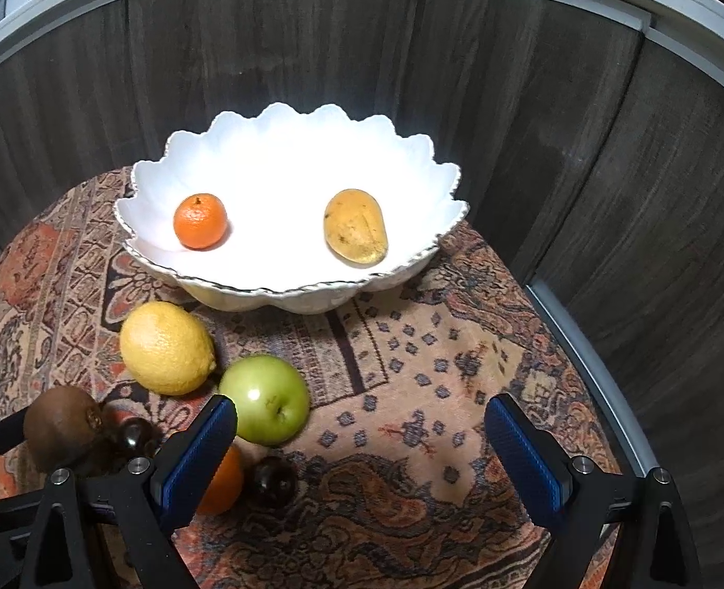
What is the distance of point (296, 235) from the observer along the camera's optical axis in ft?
0.89

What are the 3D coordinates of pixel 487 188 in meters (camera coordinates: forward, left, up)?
(0.386, -0.165, 0.141)

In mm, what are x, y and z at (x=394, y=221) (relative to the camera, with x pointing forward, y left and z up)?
(274, -29, 63)

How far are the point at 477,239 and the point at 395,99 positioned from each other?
379 millimetres

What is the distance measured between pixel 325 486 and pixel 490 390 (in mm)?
114

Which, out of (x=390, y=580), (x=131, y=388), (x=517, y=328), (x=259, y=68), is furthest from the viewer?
(x=259, y=68)

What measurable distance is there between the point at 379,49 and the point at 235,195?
1.230ft

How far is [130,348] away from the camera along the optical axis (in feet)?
0.48

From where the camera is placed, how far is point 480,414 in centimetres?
17.9

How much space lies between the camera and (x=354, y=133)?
1.074ft

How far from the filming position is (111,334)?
193 millimetres

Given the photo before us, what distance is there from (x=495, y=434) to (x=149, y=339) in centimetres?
17.2

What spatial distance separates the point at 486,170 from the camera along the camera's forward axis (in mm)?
377

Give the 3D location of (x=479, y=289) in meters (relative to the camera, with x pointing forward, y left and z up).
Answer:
(0.256, -0.098, 0.004)

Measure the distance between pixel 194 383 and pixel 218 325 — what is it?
6.1 cm

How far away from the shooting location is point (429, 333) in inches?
8.89

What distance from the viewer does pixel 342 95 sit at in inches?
18.88

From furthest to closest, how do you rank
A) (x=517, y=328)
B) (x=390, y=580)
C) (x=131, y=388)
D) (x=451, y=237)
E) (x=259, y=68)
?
(x=259, y=68) → (x=451, y=237) → (x=517, y=328) → (x=131, y=388) → (x=390, y=580)

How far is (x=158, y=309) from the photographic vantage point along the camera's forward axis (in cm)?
15.9

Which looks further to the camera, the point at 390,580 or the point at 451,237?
the point at 451,237

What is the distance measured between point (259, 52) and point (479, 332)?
1.582 feet

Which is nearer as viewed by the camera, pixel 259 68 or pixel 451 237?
pixel 451 237

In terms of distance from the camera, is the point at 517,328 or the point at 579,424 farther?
the point at 517,328
